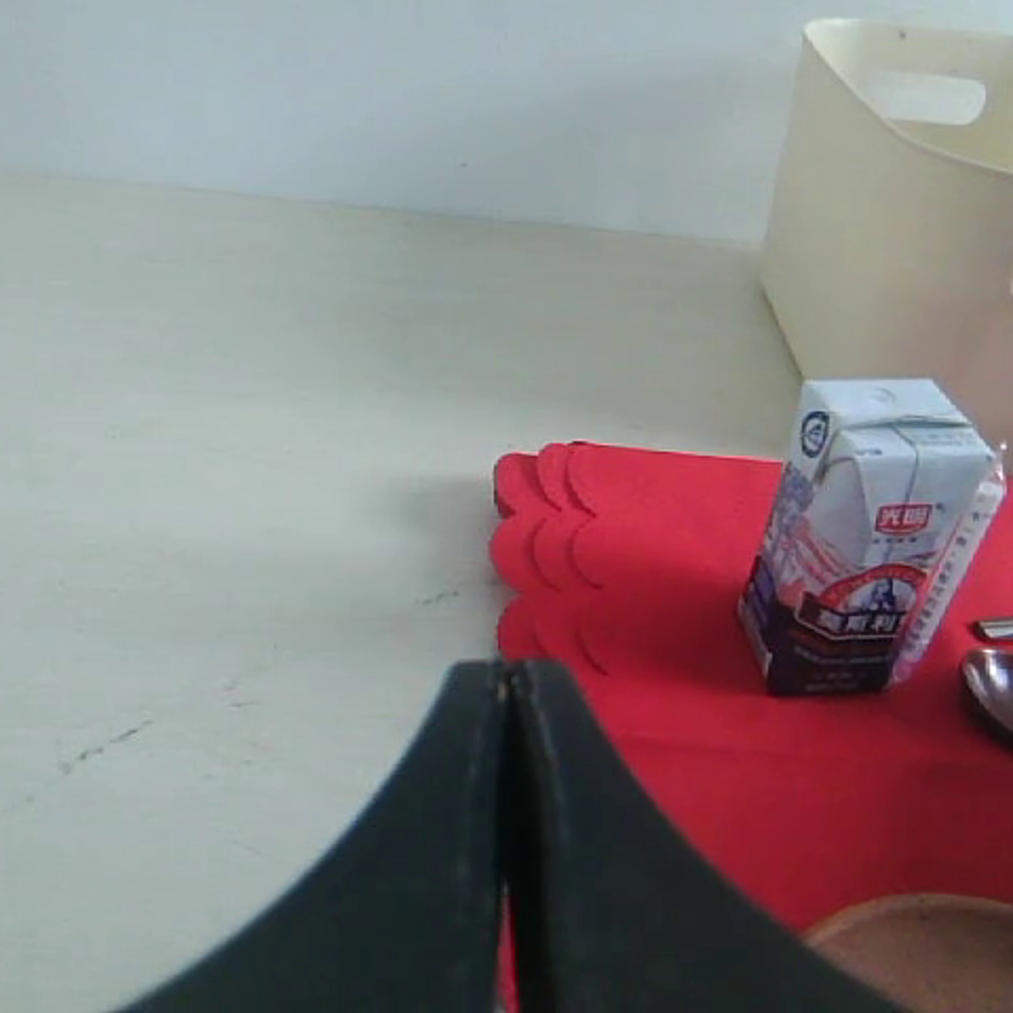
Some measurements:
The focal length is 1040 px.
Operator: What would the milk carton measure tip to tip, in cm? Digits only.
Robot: 10.7
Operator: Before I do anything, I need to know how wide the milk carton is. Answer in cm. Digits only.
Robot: 5.1
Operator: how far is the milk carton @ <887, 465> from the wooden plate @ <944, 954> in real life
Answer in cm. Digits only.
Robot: 13.0
